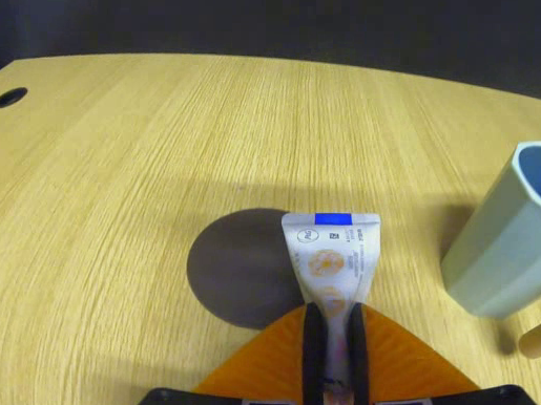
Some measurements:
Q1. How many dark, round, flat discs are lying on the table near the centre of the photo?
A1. One disc.

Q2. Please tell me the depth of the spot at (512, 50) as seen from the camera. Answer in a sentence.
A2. From the viewpoint of this photo, the spot at (512, 50) is 13.0 inches away.

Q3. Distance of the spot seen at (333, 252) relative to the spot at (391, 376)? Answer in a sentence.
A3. As the crow flies, the spot at (391, 376) to the spot seen at (333, 252) is 2.8 inches.

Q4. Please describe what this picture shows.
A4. A gripper with orange fingers is positioned at a white printed packet above a light wooden table, on which there are a dark round disc and a pale blue-grey cup-like container.

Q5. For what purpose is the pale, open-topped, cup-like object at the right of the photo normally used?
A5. Such an object is normally used to hold drinks.

